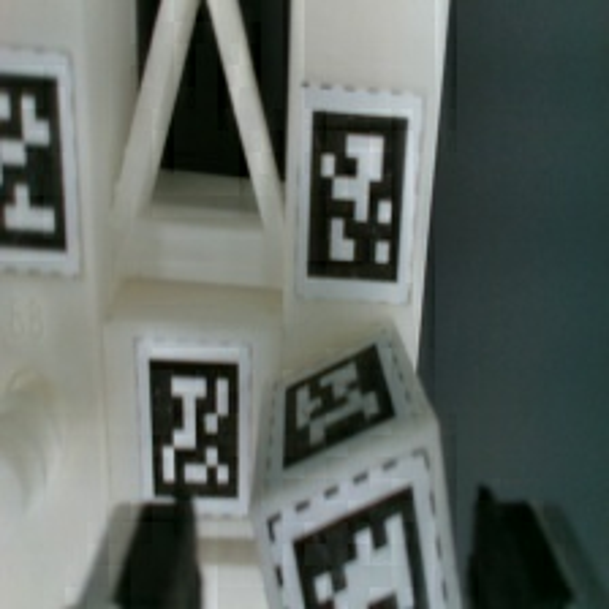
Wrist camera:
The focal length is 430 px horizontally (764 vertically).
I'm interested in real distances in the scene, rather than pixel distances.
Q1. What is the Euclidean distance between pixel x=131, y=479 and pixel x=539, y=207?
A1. 7.1 in

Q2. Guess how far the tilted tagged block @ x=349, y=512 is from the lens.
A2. 2.8 in

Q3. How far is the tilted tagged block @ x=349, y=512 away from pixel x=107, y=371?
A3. 2.3 in

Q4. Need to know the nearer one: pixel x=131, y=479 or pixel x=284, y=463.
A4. pixel x=284, y=463

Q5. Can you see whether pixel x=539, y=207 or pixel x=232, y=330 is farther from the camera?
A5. pixel x=539, y=207

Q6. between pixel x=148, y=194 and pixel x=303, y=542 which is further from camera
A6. pixel x=148, y=194

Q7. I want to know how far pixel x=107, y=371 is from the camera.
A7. 3.8 in

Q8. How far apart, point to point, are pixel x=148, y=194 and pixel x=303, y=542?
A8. 2.5 in

